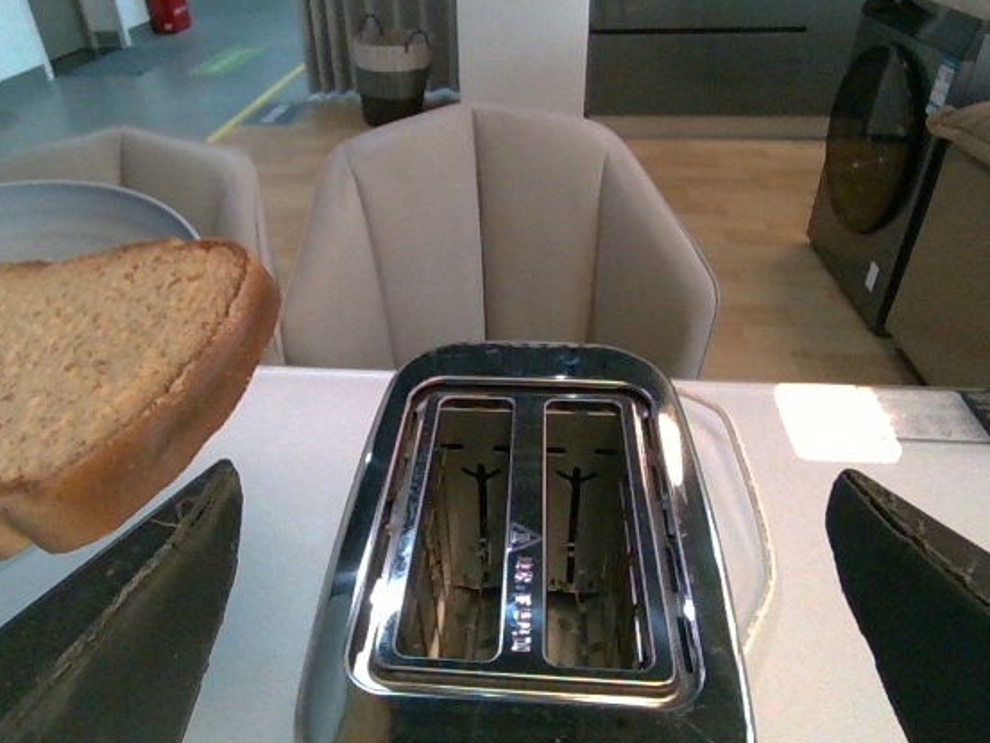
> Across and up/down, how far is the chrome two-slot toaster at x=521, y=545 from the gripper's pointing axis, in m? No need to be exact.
Right by 0.01 metres; down by 0.14 metres
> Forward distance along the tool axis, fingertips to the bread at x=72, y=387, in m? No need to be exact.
About 0.08 metres
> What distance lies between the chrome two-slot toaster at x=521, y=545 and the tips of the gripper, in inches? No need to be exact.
About 8 inches
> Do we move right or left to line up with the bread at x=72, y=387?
Left
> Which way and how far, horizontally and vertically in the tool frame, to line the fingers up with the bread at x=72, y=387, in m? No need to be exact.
Left by 0.12 metres; down by 0.04 metres
